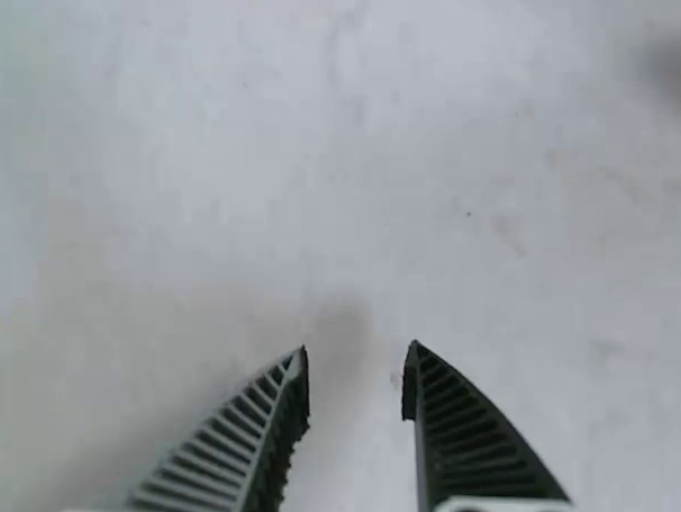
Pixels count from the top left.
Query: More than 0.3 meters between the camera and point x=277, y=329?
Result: no
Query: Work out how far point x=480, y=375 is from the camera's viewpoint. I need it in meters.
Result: 0.151
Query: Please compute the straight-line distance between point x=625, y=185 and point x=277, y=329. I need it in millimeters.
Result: 118
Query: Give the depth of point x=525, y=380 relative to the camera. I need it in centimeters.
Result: 15.1
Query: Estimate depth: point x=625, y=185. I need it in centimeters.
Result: 16.1
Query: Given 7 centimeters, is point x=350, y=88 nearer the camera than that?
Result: no
